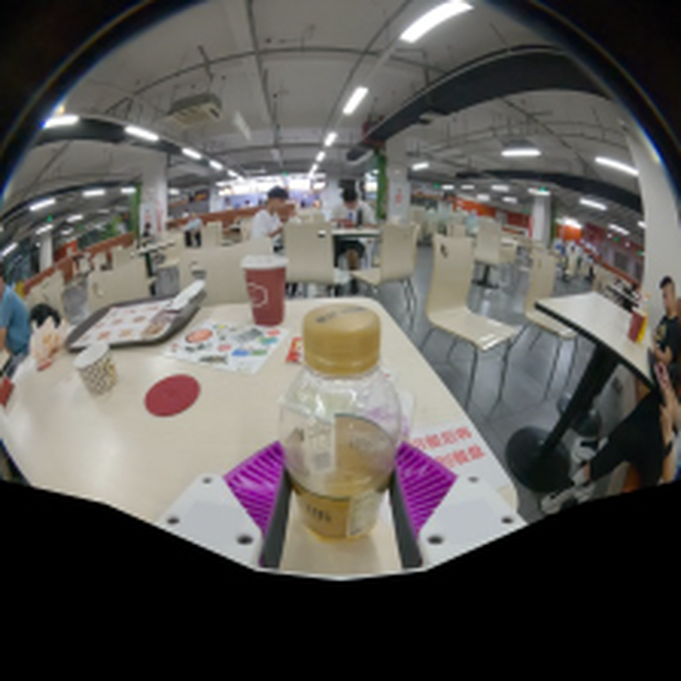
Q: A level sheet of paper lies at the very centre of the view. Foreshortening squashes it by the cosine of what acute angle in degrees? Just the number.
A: 62
